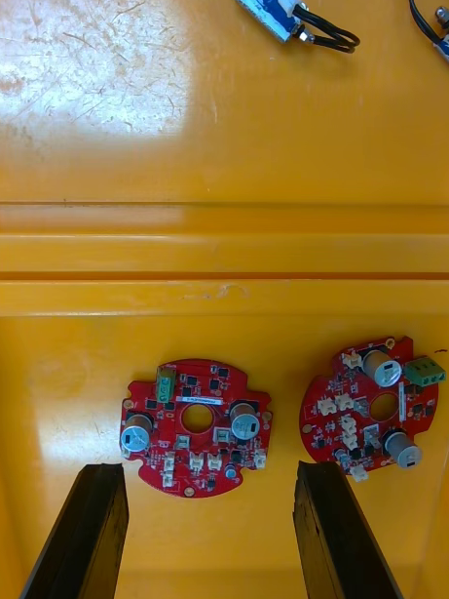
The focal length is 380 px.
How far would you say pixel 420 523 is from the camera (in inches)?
11.06

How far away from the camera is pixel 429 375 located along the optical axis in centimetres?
22.0

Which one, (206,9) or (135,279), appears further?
(206,9)

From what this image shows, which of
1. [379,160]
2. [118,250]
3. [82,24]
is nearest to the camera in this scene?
[118,250]

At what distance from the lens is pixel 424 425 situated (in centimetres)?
24.7

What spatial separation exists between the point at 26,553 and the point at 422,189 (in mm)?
358

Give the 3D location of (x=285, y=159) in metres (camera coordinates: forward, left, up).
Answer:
(0.195, -0.031, 0.071)

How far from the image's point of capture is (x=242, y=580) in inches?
11.51

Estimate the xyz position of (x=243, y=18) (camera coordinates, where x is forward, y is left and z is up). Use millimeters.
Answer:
(173, -9, 130)

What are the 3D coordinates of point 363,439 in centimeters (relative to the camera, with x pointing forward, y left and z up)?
(23.9, -8.6, -8.6)

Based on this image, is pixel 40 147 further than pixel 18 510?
No

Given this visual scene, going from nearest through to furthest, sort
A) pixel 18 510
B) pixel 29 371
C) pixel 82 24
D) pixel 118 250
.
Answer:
pixel 118 250 → pixel 82 24 → pixel 29 371 → pixel 18 510

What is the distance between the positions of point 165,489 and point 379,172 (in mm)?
223

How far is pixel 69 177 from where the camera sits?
0.19 metres

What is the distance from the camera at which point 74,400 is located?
23.6 centimetres

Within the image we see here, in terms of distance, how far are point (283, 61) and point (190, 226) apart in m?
0.10

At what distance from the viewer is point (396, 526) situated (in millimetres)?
281

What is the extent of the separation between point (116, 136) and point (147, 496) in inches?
8.98

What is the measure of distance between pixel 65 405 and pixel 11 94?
17.5 centimetres

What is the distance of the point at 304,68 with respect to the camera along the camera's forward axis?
181mm

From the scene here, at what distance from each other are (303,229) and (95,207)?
4.34 inches

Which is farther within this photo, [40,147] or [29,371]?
[29,371]

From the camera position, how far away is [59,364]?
0.23m
